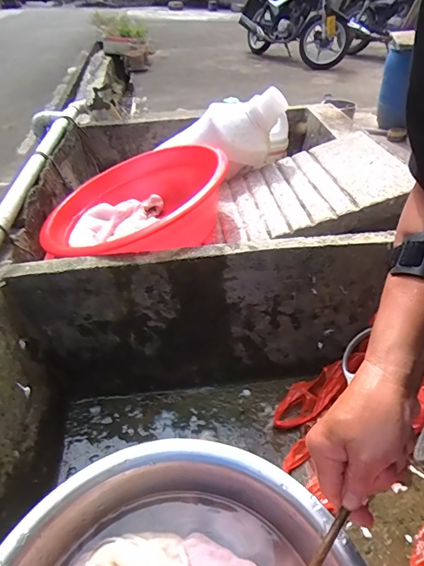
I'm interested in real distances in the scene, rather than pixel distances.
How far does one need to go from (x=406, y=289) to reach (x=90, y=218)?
0.512 metres

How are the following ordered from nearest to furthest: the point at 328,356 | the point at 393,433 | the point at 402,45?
the point at 393,433 < the point at 328,356 < the point at 402,45

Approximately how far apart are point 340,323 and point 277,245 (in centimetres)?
15.7

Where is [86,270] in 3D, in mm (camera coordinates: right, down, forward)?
(-154, -15, 483)

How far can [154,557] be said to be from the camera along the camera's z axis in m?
0.394

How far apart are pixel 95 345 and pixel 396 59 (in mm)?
2457

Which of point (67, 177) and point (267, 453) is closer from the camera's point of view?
point (267, 453)

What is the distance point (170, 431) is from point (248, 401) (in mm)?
119

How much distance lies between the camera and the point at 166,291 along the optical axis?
513mm

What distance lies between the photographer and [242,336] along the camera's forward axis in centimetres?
55.8

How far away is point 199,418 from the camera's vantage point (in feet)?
1.816

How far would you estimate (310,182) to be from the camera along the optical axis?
635mm

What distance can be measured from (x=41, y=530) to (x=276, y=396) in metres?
0.336

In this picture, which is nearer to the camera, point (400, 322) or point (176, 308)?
point (400, 322)

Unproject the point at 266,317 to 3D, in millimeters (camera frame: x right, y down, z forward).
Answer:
(76, 49, 547)

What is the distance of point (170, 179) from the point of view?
27.87 inches

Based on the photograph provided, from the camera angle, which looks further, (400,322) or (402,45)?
(402,45)

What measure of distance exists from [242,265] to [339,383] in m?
0.227

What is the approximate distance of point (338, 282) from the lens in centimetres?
53.1

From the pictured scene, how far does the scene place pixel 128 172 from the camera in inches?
28.26

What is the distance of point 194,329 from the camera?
0.543m

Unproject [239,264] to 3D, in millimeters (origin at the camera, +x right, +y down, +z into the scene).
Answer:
(35, -24, 506)

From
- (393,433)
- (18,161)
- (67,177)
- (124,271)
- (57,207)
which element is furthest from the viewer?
(18,161)
